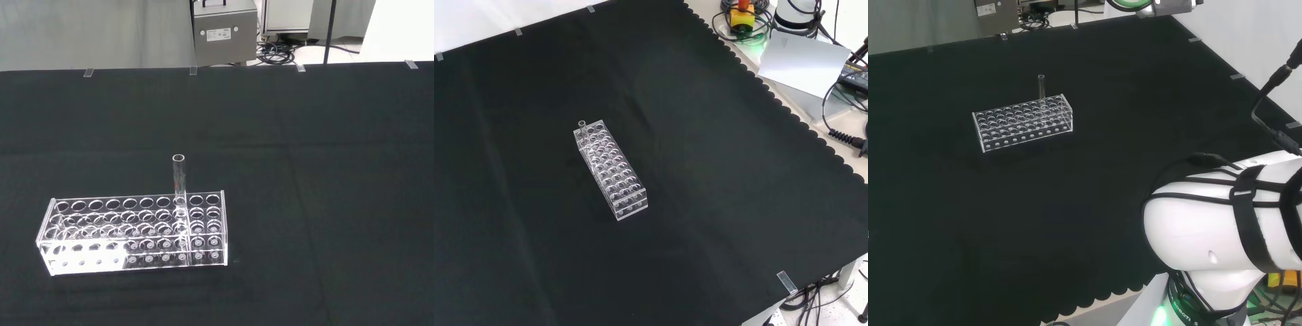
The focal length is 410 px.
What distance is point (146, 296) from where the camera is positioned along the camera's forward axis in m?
0.561

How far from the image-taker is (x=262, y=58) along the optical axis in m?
2.352

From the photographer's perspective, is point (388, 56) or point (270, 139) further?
point (388, 56)

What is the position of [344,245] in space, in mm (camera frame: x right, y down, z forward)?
(189, 123, 626)

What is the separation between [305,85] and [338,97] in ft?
0.276

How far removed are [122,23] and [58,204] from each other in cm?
126.6

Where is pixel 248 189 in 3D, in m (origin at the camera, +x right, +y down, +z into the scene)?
(0.051, 0.045, 0.718)

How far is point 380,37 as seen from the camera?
65.77 inches

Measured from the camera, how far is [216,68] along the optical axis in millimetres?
1056

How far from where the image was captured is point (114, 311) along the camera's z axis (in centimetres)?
54.5

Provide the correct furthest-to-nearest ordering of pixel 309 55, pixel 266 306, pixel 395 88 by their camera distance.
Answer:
pixel 309 55 → pixel 395 88 → pixel 266 306

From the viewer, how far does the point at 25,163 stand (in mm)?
773

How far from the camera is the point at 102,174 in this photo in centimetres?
74.9

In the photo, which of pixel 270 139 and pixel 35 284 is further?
pixel 270 139

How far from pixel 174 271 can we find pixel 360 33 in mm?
2167

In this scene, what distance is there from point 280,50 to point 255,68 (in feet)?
4.818

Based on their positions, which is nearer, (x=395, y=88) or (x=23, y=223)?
(x=23, y=223)

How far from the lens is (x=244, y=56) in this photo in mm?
1971

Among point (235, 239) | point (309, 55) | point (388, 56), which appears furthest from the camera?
point (309, 55)

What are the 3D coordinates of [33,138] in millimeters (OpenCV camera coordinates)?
(-368, -49, 829)

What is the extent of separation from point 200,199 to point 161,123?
0.997 feet

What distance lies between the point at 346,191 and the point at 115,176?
405 millimetres

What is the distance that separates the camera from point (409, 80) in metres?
1.001
